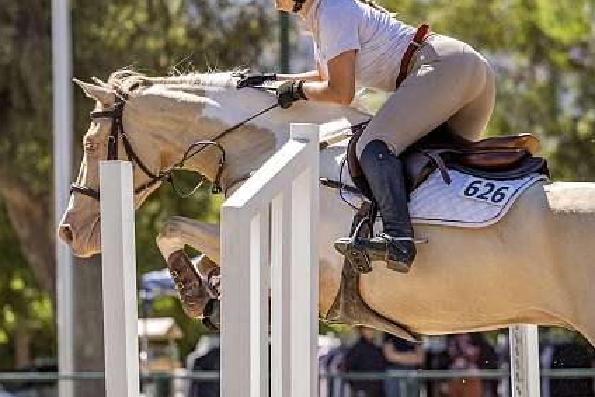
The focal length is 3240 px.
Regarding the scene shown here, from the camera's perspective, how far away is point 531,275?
11.3 m

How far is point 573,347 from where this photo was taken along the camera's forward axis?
35.0m

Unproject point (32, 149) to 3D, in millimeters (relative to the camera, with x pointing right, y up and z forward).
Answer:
(-3603, 669, 44186)

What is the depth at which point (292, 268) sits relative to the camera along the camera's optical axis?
389 inches

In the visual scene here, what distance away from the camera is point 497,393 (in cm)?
3262

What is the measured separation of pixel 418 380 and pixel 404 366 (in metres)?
1.57

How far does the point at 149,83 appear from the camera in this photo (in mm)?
13239

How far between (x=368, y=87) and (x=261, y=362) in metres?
3.37

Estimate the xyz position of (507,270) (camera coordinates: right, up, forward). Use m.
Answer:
(0.73, -0.25, 11.33)

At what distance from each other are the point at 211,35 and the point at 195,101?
3213 cm

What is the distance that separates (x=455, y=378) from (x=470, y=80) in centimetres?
1822

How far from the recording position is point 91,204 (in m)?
13.0

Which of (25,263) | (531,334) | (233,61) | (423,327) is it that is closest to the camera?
(423,327)

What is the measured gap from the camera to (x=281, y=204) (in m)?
9.74

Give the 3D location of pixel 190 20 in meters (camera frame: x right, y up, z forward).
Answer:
(-1.49, 2.48, 45.07)

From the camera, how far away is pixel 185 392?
32482mm

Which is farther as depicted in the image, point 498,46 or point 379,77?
point 498,46

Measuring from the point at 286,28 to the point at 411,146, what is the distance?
2497cm

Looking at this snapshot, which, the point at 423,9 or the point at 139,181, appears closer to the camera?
the point at 139,181

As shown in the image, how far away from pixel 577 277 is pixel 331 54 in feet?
4.06

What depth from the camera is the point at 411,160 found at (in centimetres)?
1169

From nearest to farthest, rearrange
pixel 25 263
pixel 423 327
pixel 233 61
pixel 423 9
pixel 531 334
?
pixel 423 327 → pixel 531 334 → pixel 233 61 → pixel 25 263 → pixel 423 9

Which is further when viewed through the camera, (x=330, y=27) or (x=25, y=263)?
(x=25, y=263)
